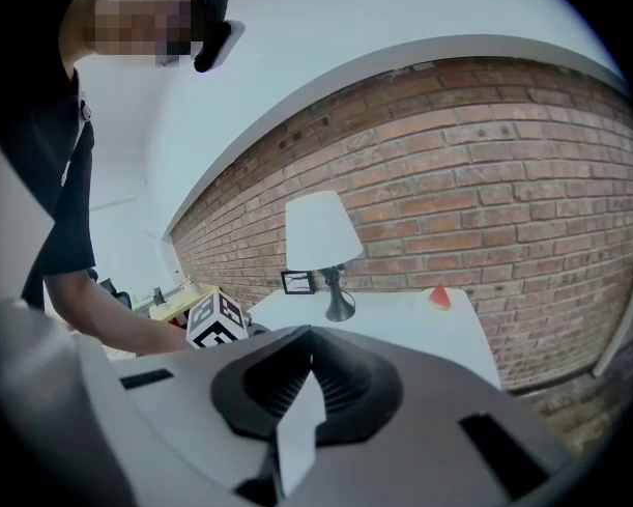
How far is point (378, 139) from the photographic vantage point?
381 mm

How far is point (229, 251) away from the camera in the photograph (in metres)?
0.937

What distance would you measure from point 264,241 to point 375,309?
570mm

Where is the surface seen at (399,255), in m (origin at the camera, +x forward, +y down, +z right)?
(0.460, 0.007, 0.262)

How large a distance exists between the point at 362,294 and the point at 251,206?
637mm

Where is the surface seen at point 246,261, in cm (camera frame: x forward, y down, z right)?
(87.2, 4.9, -41.0)

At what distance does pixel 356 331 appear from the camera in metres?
0.384

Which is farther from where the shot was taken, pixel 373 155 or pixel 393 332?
pixel 373 155

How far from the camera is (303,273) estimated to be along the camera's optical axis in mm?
655

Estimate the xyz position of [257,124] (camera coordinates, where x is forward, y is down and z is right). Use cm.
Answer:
(42.5, -43.3, -20.3)

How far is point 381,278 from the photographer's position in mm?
511

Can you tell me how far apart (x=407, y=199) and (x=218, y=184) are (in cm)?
97.4

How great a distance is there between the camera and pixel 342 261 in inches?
13.40

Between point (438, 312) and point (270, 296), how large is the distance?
0.681 m

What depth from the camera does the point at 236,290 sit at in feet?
3.447

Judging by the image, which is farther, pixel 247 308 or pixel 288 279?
pixel 247 308

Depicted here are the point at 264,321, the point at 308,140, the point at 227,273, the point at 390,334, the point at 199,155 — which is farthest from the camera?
the point at 227,273

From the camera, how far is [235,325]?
0.654ft

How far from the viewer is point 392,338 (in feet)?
1.050

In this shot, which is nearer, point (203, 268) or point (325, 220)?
point (325, 220)

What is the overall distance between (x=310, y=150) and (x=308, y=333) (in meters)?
0.571

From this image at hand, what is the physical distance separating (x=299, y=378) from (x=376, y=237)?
18.13 inches

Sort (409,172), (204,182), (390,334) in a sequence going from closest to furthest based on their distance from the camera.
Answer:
(390,334), (409,172), (204,182)
